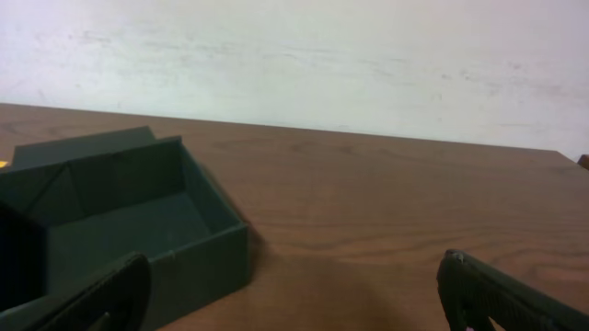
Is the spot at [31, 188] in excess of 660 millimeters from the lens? nope
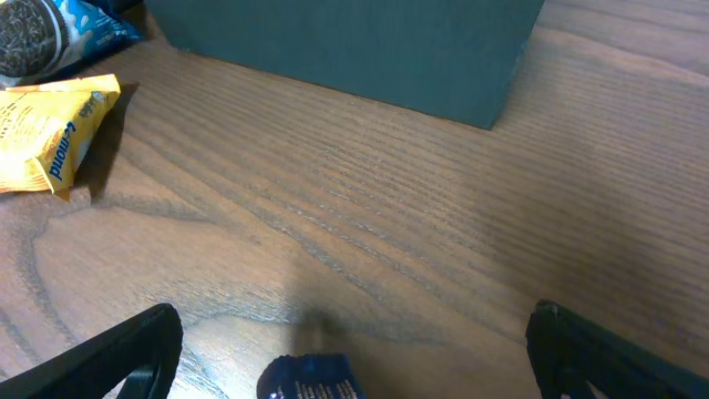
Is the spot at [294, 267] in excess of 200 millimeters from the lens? nope
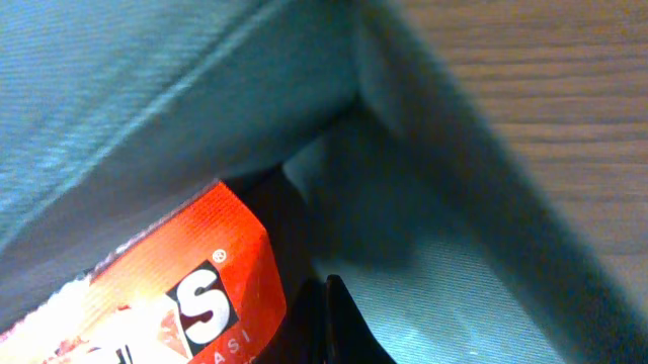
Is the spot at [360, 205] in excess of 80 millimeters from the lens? yep
